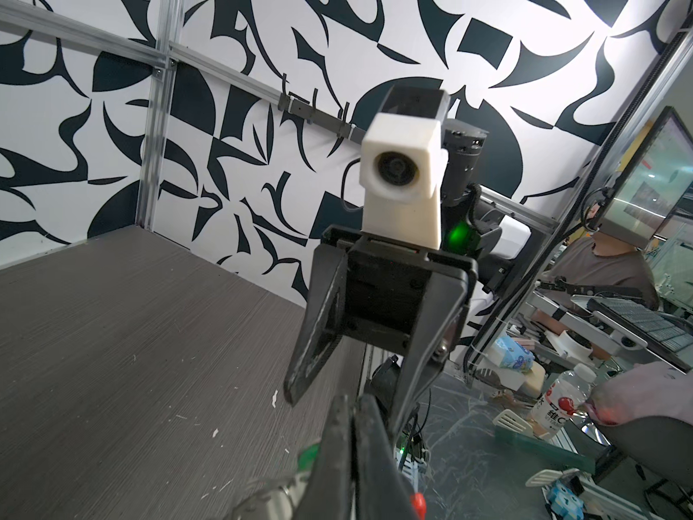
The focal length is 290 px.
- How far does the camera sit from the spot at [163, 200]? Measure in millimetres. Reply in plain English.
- Roughly 854 mm from the viewpoint.
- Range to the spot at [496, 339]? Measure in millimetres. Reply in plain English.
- It's 780 mm away.
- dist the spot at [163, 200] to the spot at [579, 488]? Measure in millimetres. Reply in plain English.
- roughly 1216 mm
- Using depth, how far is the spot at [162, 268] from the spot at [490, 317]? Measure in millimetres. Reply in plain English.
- approx 845 mm
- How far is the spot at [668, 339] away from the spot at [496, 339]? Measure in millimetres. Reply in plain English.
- Estimated: 337 mm.
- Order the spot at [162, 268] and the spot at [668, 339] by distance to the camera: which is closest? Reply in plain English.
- The spot at [668, 339].
